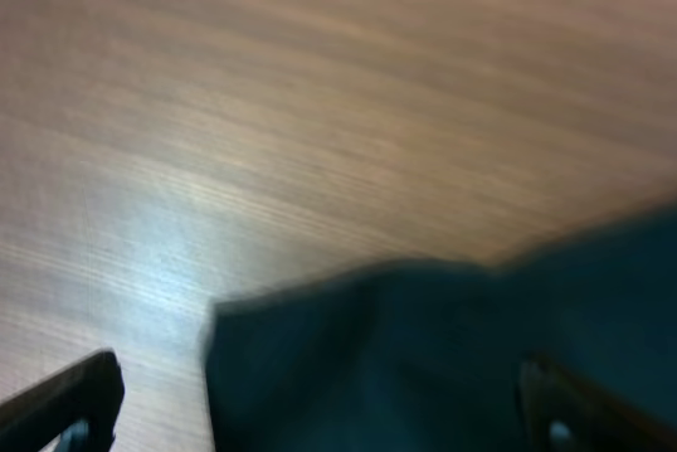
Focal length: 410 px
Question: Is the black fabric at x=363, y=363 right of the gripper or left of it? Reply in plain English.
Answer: From what I can see, right.

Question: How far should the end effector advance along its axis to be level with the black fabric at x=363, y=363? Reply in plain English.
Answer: Looks like 1.9 in.

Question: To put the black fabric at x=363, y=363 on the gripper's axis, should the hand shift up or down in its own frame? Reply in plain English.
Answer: Go down.

